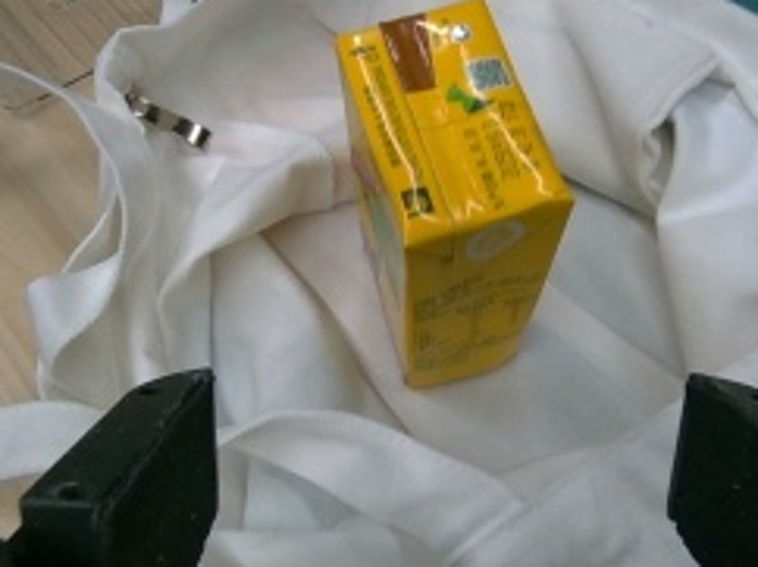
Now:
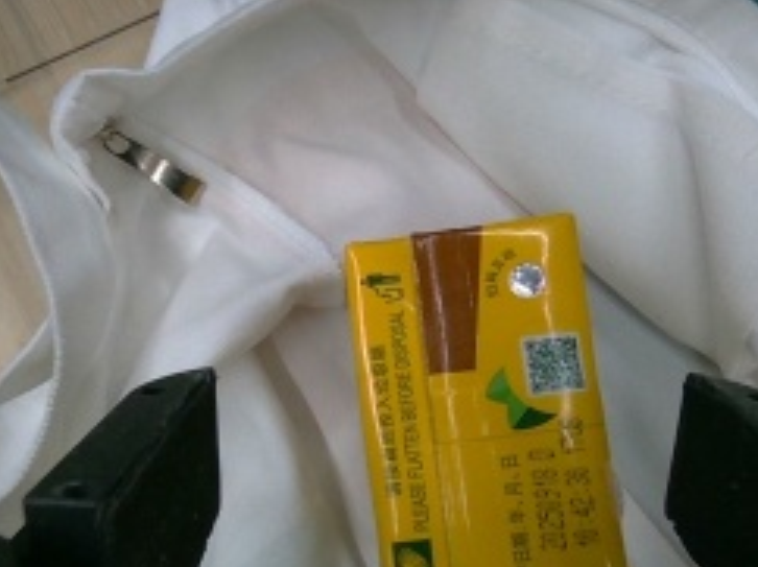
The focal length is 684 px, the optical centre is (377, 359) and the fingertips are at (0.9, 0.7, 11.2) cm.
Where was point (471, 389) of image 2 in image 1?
[436, 97]
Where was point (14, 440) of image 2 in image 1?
[90, 292]
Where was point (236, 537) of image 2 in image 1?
[274, 369]
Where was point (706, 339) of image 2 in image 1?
[620, 177]
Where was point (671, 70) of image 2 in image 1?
out of view
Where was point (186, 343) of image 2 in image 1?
[214, 222]
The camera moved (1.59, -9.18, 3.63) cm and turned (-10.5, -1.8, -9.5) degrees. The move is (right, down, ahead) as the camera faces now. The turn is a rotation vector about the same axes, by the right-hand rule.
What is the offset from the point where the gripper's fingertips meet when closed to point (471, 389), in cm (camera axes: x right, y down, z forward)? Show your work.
Same point in image 1: (436, 97)
Lens distortion: small
With the camera's turn undone = (436, 97) rotated by (10.5, 1.8, 9.5) degrees = (522, -43)
Parallax in y = -43 - 389 = -432 px
Pixels from centre = -43 - 359 = -402 px
Depth = (focal length × move down - pixels from centre × move ahead) / parallax = (684 × (-9.18) - (-402) × 3.63) / (-432) = (-6279.12 - (-1459.26)) / (-432) = -4819.86 / (-432) = 11.2 cm
Right of the camera = (x - centre x) × depth / focal length = (471 - 377) × 11.2 / 684 = 1.5 cm
Down from the camera = (y - centre y) × depth / focal length = (389 - 359) × 11.2 / 684 = 0.5 cm
From the fingertips = (right, down, depth) - fingertips = (1.5, 0.5, 11.2) - (0.9, 0.7, 11.2) = (0.6, -0.2, 0.0) cm
Is that point where the fingertips would close? yes
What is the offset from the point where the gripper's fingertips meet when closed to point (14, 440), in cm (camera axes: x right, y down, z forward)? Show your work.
Same point in image 1: (90, 292)
Lens distortion: small
With the camera's turn undone = (90, 292) rotated by (10.5, 1.8, 9.5) degrees = (129, 117)
Parallax in y = 117 - 440 = -323 px
Pixels from centre = 117 - 359 = -242 px
Depth = (focal length × move down - pixels from centre × move ahead) / parallax = (684 × (-9.18) - (-242) × 3.63) / (-323) = (-6279.12 - (-878.46)) / (-323) = -5400.66 / (-323) = 16.7 cm
Right of the camera = (x - centre x) × depth / focal length = (14 - 377) × 16.7 / 684 = -8.9 cm
Down from the camera = (y - centre y) × depth / focal length = (440 - 359) × 16.7 / 684 = 2.0 cm
From the fingertips = (right, down, depth) - fingertips = (-8.9, 2.0, 16.7) - (0.9, 0.7, 11.2) = (-9.8, 1.3, 5.5) cm
Is that point where the fingertips would close? no
